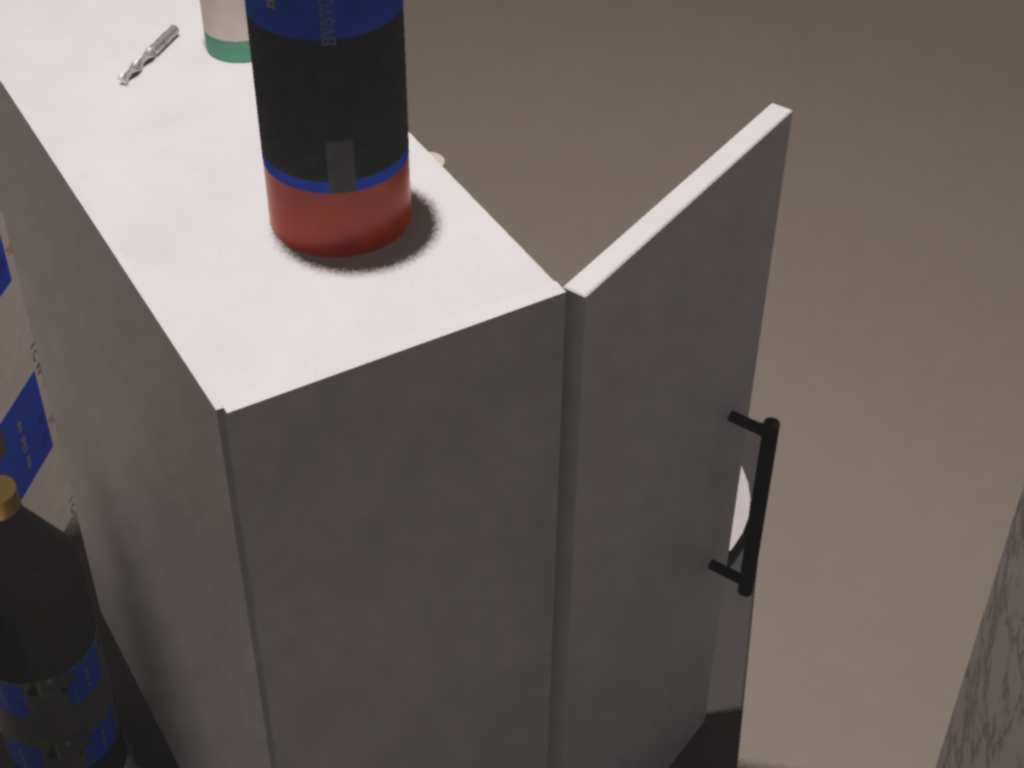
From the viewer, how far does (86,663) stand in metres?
1.19

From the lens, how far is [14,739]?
122.1cm

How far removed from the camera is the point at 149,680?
1.28 metres

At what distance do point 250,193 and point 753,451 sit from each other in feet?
2.70

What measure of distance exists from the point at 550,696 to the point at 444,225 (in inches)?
13.57

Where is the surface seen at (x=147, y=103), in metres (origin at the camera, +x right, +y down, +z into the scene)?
(-0.214, -0.165, 0.940)

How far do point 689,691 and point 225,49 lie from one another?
0.62 metres

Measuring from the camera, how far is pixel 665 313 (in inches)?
35.57

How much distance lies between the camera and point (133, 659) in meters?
1.33

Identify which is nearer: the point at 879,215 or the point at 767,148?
the point at 767,148

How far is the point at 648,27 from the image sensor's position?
3963mm

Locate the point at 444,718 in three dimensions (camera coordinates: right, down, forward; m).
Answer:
(-0.041, 0.205, 0.979)

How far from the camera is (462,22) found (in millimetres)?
3974

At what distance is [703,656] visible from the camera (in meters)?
1.25

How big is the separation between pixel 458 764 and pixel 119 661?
1.544 feet

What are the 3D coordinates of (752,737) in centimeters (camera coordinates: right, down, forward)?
(35.6, 52.4, 236.9)

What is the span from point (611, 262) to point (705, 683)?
56.1 cm

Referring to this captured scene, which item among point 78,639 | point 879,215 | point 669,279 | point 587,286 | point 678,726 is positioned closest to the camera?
point 587,286

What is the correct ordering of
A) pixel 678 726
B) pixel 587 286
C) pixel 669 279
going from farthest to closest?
pixel 678 726 → pixel 669 279 → pixel 587 286

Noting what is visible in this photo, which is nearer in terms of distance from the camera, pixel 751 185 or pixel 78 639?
pixel 751 185

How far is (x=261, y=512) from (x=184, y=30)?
0.37 metres

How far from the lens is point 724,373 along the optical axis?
102.7 centimetres

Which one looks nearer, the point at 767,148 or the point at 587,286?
the point at 587,286
